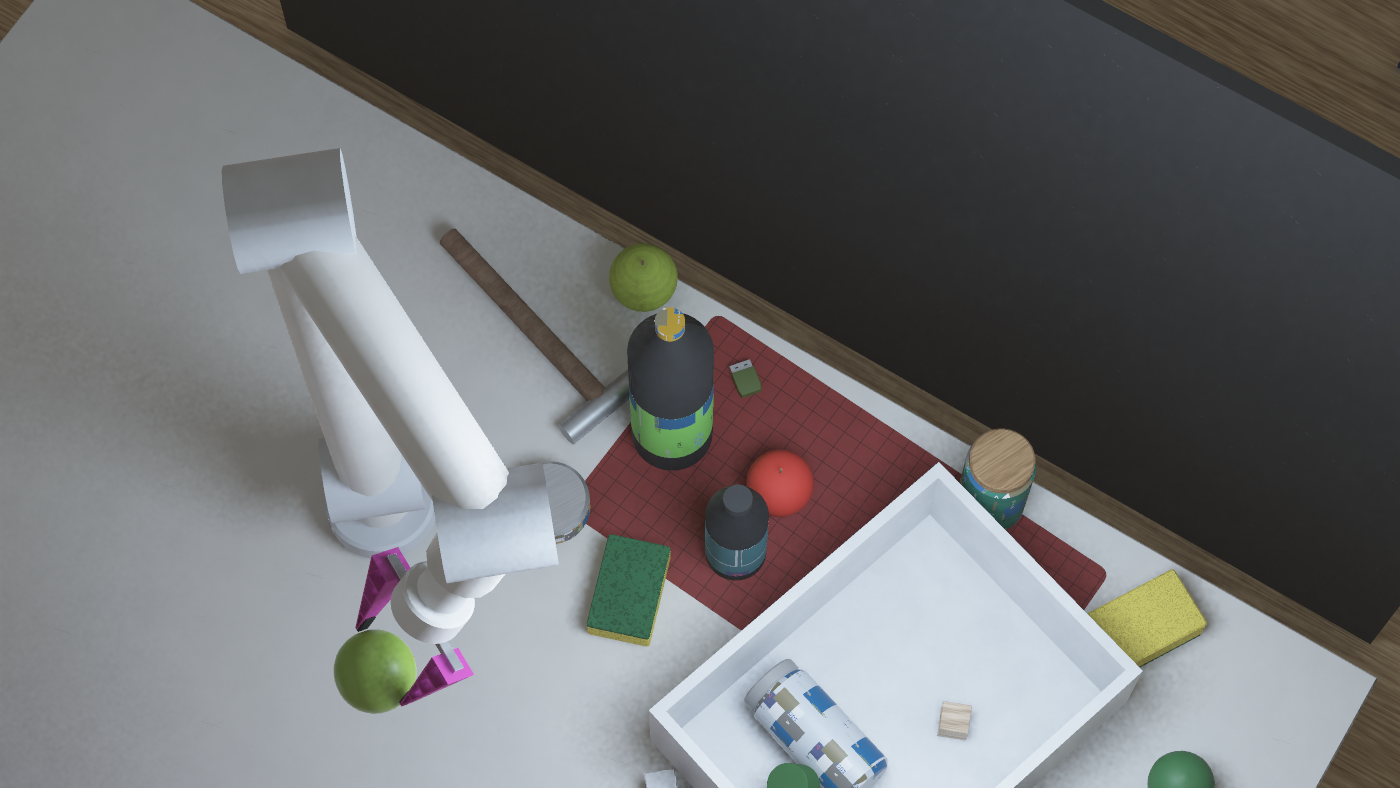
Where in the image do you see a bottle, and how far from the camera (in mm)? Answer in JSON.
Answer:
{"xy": [671, 389], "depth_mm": 2882}

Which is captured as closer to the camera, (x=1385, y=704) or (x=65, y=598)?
(x=65, y=598)

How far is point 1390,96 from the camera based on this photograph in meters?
4.007

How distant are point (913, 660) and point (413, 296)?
26.95 inches

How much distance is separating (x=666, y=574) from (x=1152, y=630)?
0.514m

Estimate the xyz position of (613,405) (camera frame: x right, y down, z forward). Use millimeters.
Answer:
(-94, 12, 3106)

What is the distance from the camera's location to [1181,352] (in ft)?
10.838

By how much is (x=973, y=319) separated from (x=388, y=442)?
38.09 inches

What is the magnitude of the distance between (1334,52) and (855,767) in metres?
1.596

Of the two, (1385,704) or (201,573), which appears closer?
(201,573)

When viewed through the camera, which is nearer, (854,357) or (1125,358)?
(1125,358)

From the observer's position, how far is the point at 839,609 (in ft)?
9.975

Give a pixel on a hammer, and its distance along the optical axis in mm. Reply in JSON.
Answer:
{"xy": [544, 342], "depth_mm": 3129}

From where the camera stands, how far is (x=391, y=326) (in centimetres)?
238.6

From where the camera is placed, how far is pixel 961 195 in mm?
3281

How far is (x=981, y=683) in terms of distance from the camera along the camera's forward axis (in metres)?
3.011

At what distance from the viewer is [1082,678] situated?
9.886ft

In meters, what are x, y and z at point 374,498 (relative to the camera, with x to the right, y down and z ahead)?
(-0.334, 0.107, 2.946)

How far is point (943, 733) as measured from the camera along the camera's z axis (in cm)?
297.6
